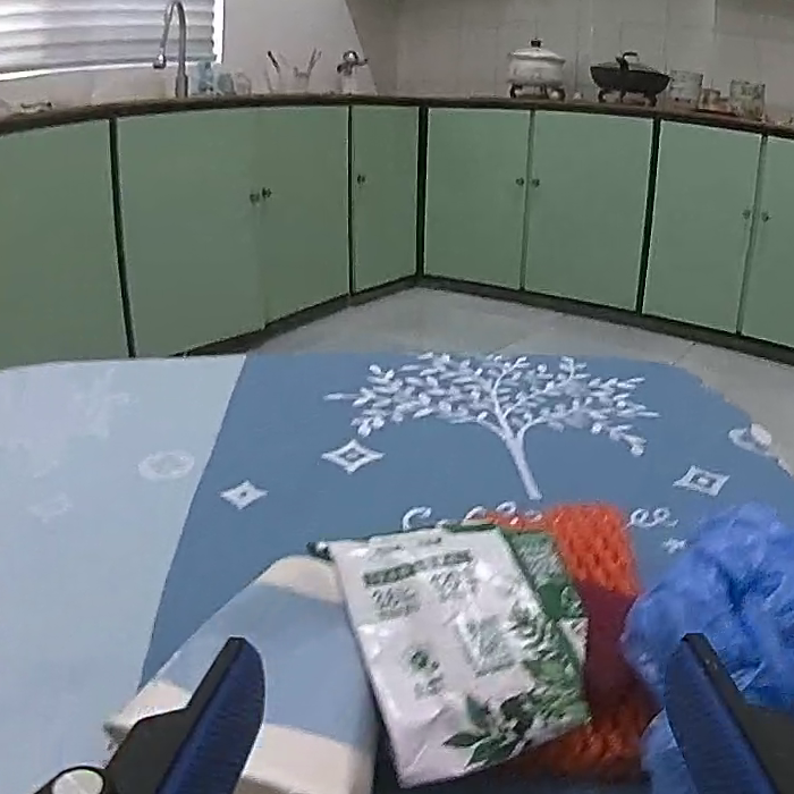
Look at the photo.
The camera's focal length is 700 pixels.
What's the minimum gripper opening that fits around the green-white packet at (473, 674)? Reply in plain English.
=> For the green-white packet at (473, 674), the width is 53 millimetres.
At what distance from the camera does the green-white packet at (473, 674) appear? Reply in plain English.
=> The green-white packet at (473, 674) appears at a camera distance of 182 millimetres.
